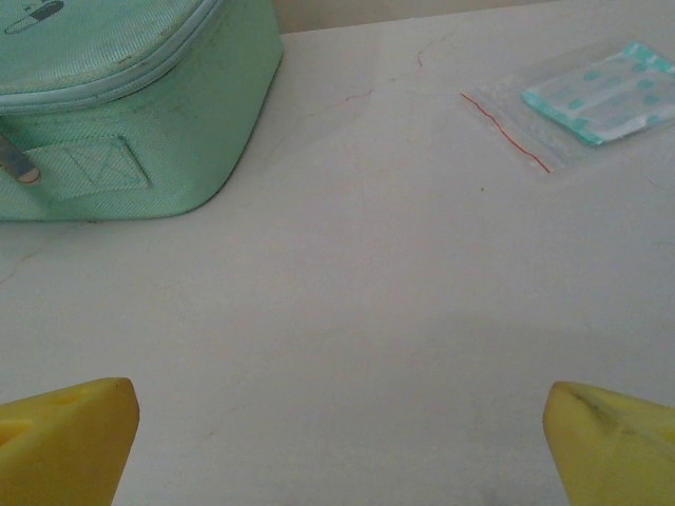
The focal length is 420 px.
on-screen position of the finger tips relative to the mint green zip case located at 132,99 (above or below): below
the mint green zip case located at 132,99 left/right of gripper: left
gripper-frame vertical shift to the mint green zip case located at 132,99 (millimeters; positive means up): 50
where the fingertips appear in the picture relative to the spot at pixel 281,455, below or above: above
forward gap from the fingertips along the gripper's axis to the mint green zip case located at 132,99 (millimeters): 131
